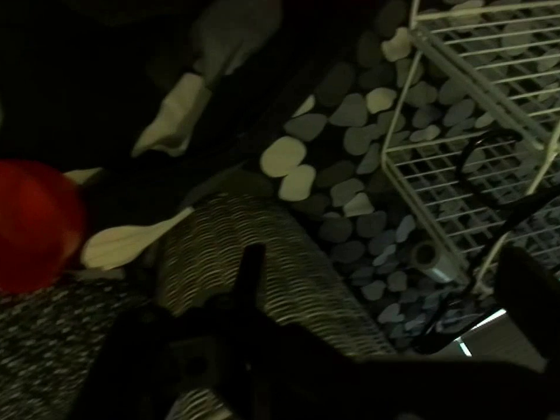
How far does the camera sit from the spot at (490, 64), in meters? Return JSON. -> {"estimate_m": 0.511}
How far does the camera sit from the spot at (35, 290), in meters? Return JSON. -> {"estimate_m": 0.424}
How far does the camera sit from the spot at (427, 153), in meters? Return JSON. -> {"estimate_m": 0.617}
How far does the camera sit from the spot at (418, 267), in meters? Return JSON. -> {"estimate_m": 0.841}
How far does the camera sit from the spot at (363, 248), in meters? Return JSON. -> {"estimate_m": 0.715}
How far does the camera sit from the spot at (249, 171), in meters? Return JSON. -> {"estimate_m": 0.497}
